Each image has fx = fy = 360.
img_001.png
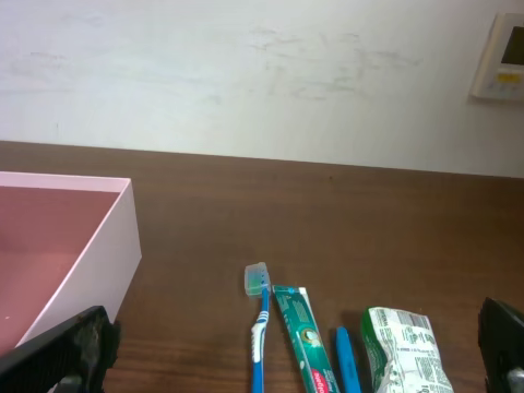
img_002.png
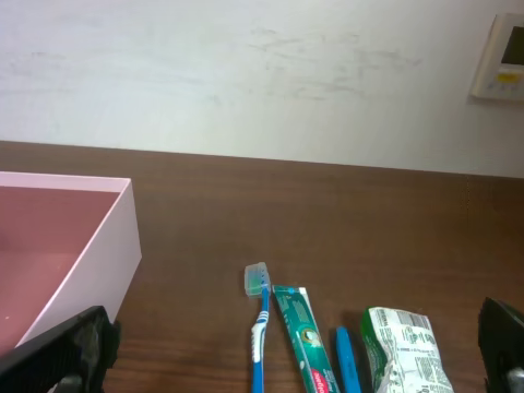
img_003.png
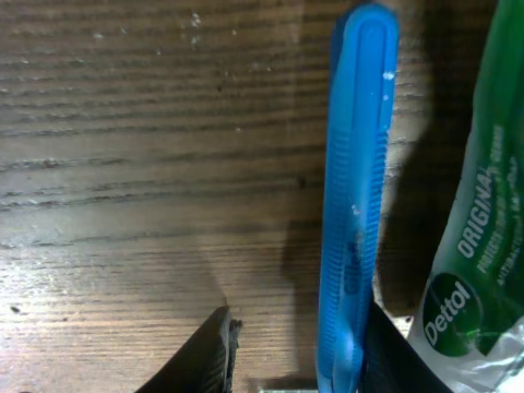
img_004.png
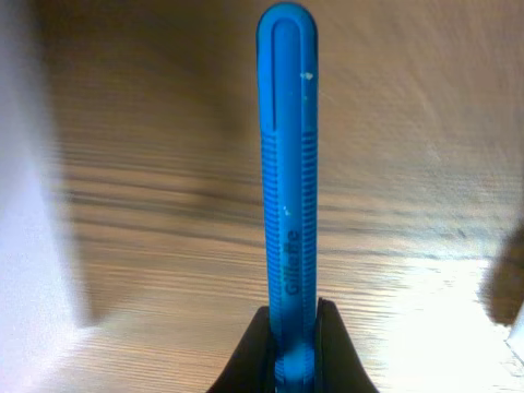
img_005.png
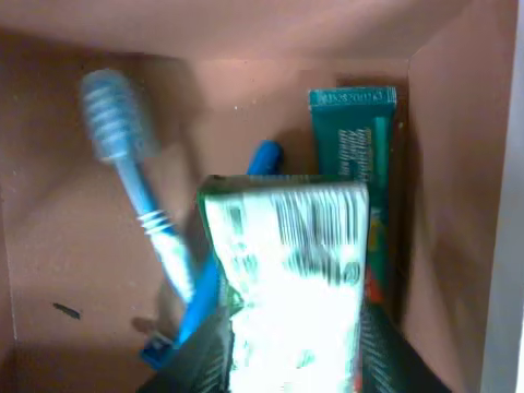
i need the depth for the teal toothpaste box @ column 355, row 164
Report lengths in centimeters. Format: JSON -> {"estimate_cm": 14.0}
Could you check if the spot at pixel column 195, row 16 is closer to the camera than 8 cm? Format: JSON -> {"estimate": false}
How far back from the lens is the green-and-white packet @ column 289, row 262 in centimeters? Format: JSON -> {"estimate_cm": 9.4}
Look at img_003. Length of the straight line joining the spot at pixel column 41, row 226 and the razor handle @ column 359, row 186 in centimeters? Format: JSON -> {"estimate_cm": 7.5}
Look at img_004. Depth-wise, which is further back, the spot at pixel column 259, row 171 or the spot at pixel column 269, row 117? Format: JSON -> {"estimate": "spot at pixel column 259, row 171"}
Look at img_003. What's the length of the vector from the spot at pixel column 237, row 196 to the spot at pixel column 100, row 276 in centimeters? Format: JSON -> {"estimate_cm": 4.3}
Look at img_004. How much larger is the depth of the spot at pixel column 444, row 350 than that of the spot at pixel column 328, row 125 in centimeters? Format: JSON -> {"estimate_cm": 2.4}
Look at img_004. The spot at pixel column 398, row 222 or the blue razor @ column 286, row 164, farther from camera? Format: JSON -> {"estimate": "spot at pixel column 398, row 222"}
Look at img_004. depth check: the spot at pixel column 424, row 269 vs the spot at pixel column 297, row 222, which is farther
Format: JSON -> {"estimate": "spot at pixel column 424, row 269"}
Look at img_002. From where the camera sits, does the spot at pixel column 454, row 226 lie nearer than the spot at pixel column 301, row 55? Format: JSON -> {"estimate": true}
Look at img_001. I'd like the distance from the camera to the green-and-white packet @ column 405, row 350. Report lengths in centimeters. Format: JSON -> {"estimate_cm": 25.5}
